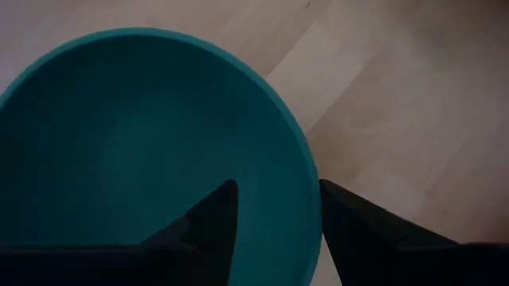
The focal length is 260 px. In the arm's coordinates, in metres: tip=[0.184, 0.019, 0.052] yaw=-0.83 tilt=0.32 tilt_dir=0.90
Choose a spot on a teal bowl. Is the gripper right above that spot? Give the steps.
Teal bowl: pixel (141, 117)
Where the gripper would land: (278, 182)
Offset right in the image ~ -0.081 m
Offset up in the image ~ 0.035 m
Image right, in the arm's axes = (cos(yaw), sin(yaw)) = (cos(-0.83), sin(-0.83)) = (0.675, -0.738)
Image up, in the arm's axes = (-sin(yaw), cos(yaw)) = (0.738, 0.675)
Move = offset right * image right + offset up * image up = -0.081 * (0.675, -0.738) + 0.035 * (0.738, 0.675) = (-0.029, 0.083) m
Target = tip + move = (0.184, 0.019) + (-0.029, 0.083) = (0.155, 0.102) m
Length of the move = sqrt((-0.029)**2 + 0.083**2) = 0.088 m
Lined up (within 0.02 m)? 0.088 >= 0.02, so no
